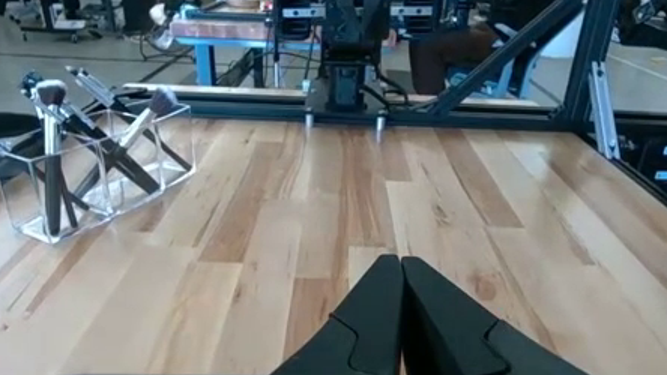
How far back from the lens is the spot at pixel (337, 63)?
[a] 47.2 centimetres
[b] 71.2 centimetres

[b] 71.2 centimetres

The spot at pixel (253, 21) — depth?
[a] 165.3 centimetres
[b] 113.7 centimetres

[a] 165.3 centimetres

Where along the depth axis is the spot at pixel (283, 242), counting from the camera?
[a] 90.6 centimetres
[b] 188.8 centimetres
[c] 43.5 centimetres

[c] 43.5 centimetres

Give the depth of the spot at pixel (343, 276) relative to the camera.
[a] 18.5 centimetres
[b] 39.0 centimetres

[b] 39.0 centimetres

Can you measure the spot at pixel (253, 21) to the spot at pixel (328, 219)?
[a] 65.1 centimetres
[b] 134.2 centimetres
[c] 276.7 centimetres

[b] 134.2 centimetres

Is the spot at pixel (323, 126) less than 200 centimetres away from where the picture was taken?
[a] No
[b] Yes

[b] Yes

